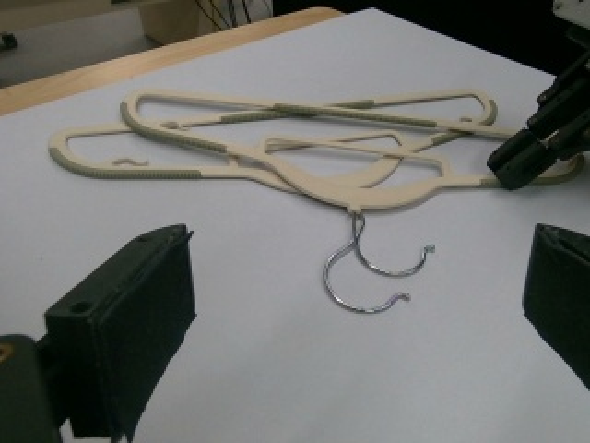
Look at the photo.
Looking through the camera, the surface at [316, 327] is about twenty-two centimetres away.
The camera is separated from the surface at [410, 128] by thirty-seven centimetres.
Measured in 3D, the distance from the surface at [56, 371] to the surface at [423, 229] is twenty-five centimetres.
The real-world distance between the surface at [78, 96] and the surface at [581, 418] is approximately forty-four centimetres.
Between the surface at [581, 418] and the surface at [78, 96], the one more in the foreground is the surface at [581, 418].
